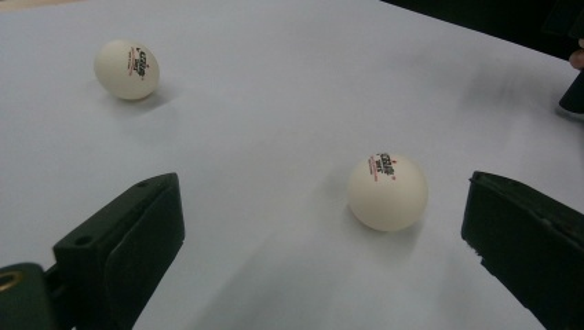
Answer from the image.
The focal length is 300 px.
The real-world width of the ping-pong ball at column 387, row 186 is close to 3.8 cm.
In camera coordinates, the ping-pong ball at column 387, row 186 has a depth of 13.7 cm.
